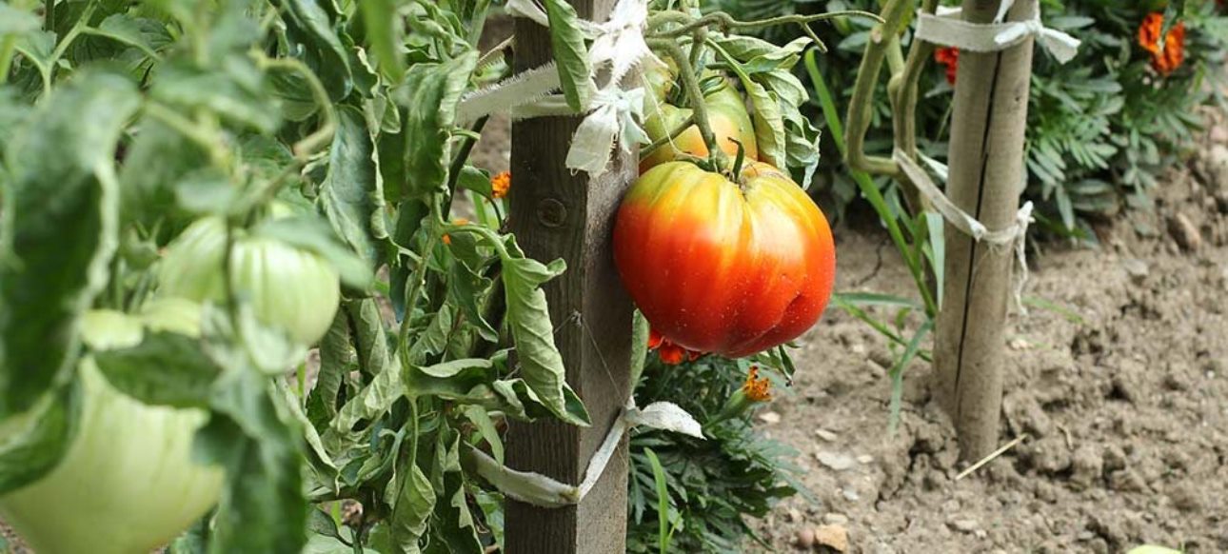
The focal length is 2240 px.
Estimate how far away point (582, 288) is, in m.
1.058
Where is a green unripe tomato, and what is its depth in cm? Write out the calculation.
Pixel: (254, 278)
Edges: (168, 249), (337, 305)
Apparent size = √((337 - 168)² + (305 - 249)²) = 178 px
Real size ≈ 5.2 cm
Depth = focal length · real size / apparent size = 2240 · 5.2 / 178 = 65.4 cm
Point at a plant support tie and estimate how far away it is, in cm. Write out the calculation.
Pixel: (596, 464)
Edges: (500, 490), (689, 414)
Apparent size = √((689 - 500)² + (490 - 414)²) = 204 px
Real size ≈ 10.2 cm
Depth = focal length · real size / apparent size = 2240 · 10.2 / 204 = 112.0 cm
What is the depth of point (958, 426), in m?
1.675
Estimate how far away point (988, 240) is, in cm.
155.7
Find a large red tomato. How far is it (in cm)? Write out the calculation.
Pixel: (724, 256)
Edges: (617, 224), (830, 290)
Apparent size = √((830 - 617)² + (290 - 224)²) = 223 px
Real size ≈ 10.1 cm
Depth = focal length · real size / apparent size = 2240 · 10.1 / 223 = 101.5 cm
